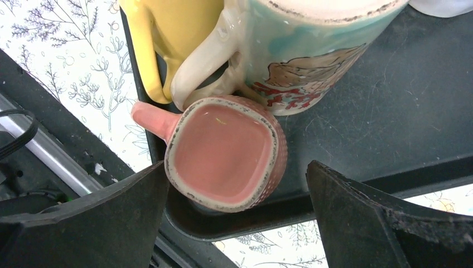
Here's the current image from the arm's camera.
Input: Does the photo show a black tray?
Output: yes
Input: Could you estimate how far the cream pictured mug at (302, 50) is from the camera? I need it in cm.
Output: about 9.4 centimeters
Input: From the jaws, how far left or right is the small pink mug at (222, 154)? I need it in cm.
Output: left by 0.7 centimeters
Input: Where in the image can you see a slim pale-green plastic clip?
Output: not in frame
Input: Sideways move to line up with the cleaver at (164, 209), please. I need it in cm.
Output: not visible
